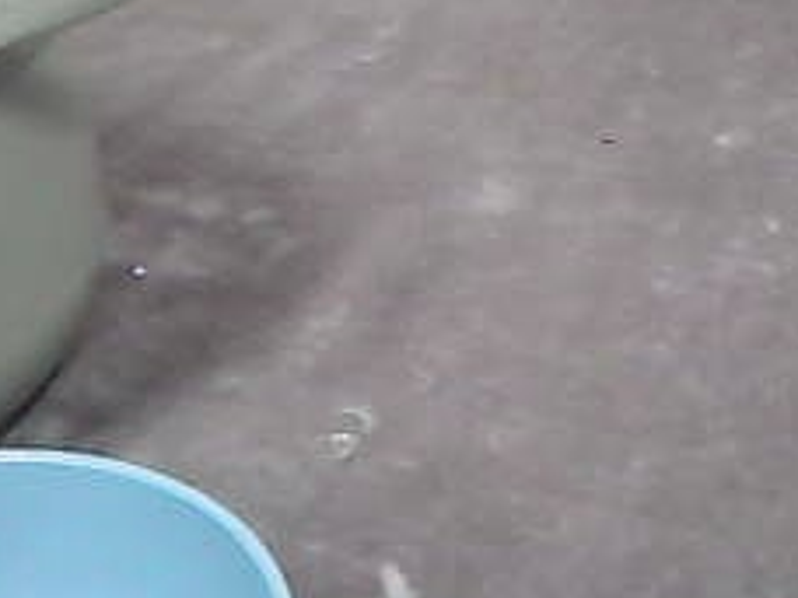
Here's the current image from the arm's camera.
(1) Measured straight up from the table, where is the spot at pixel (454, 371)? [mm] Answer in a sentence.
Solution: It's 0mm up.
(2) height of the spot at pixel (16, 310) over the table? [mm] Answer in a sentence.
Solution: Its height is 43mm.
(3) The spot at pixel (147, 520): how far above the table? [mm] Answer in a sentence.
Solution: It's 49mm up.
